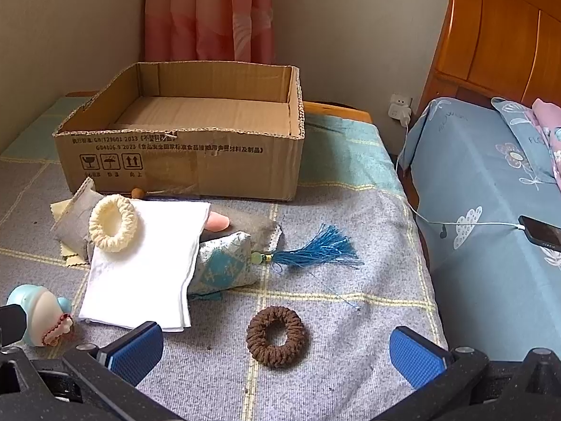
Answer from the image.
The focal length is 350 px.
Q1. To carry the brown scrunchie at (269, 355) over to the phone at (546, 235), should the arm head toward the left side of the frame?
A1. No.

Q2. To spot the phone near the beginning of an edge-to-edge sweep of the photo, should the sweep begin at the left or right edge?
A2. Right.

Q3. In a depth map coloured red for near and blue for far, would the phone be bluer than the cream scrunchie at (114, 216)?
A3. Yes.

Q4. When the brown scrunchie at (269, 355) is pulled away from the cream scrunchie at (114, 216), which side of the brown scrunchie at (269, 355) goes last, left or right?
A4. Left.

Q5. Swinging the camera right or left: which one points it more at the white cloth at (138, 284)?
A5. Left.

